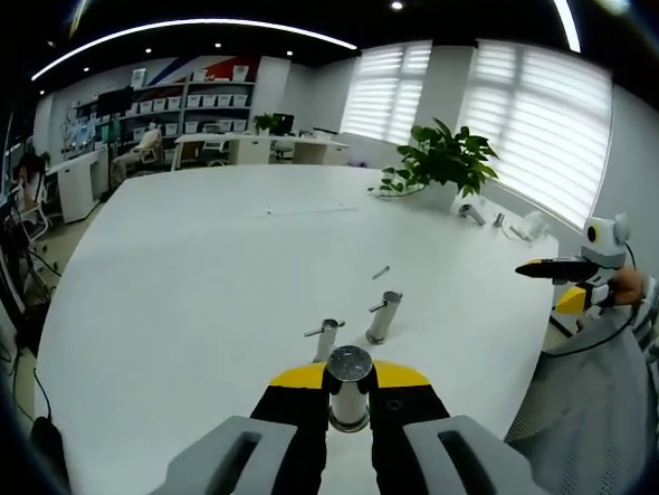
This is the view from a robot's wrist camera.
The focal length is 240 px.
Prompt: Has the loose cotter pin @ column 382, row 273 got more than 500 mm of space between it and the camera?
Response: no

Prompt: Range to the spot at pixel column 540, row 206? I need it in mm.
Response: Around 1550 mm.

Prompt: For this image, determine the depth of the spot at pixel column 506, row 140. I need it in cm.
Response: I'd say 174.2 cm.

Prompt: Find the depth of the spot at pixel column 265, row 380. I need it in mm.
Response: Roughly 193 mm from the viewpoint.

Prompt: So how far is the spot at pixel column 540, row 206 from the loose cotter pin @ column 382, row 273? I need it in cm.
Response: That's roughly 226.3 cm.

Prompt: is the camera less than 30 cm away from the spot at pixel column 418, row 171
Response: no

